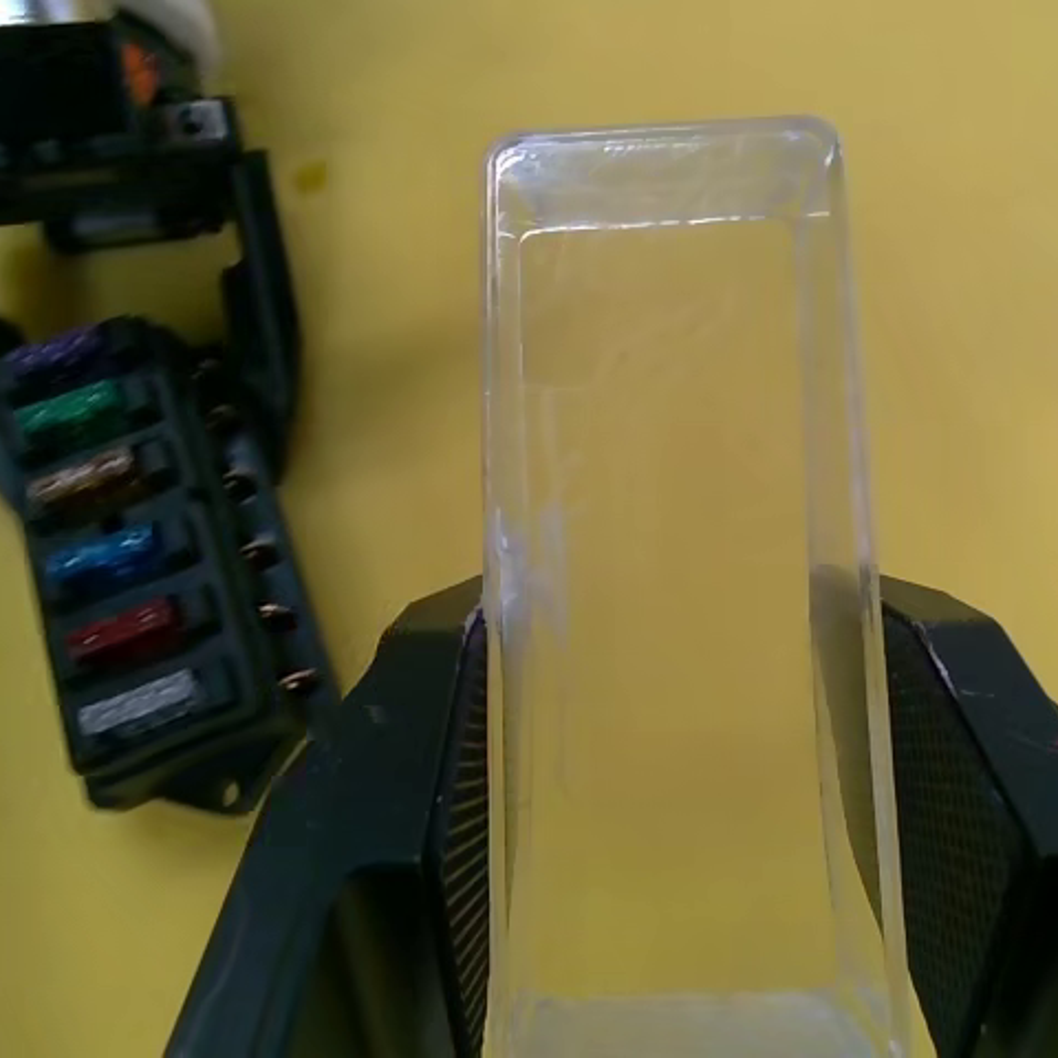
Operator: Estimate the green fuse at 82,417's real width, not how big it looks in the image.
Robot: 1.0 cm
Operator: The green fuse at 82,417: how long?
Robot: 2.0 cm
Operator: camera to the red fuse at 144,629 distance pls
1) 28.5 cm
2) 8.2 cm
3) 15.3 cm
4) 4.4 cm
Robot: 3) 15.3 cm
